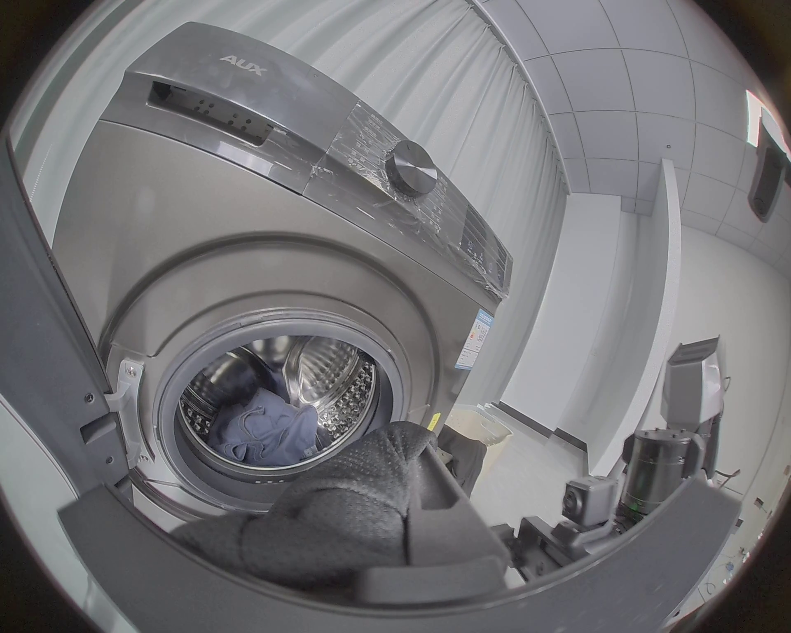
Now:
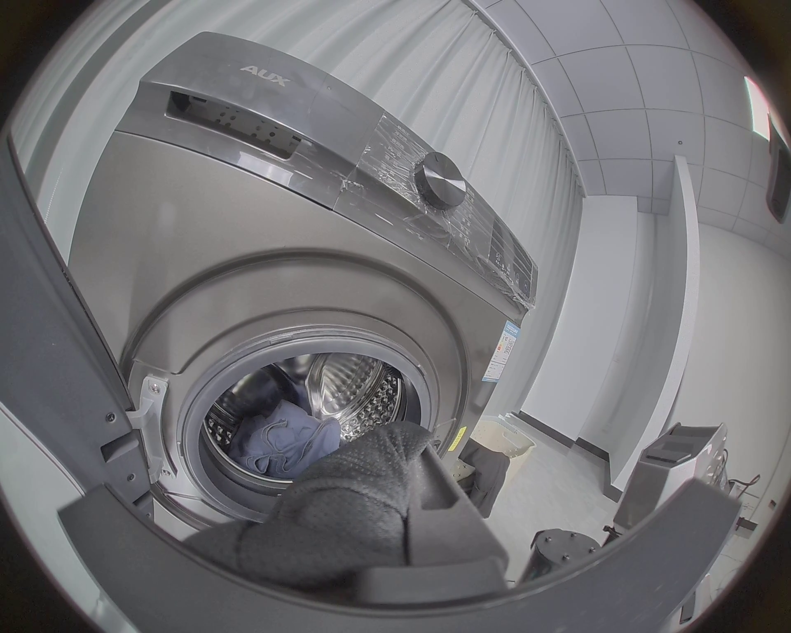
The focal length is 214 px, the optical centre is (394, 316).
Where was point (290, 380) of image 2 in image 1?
[267, 368]
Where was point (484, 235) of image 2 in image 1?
[456, 223]
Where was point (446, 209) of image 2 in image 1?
[417, 197]
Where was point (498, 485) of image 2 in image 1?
[475, 473]
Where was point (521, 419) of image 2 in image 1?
[501, 409]
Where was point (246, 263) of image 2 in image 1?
[219, 247]
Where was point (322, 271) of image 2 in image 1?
[293, 255]
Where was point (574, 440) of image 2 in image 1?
[552, 430]
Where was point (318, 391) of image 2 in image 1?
[296, 379]
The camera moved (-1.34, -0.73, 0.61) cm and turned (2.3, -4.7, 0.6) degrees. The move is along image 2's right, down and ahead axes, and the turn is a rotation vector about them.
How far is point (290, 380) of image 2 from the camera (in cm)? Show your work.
Same point in image 1: (267, 368)
Lens distortion: too large to triangulate
Depth ≈ 46.7 cm
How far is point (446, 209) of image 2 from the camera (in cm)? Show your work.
Same point in image 1: (417, 197)
Lens distortion: too large to triangulate
Depth ≈ 20.1 cm
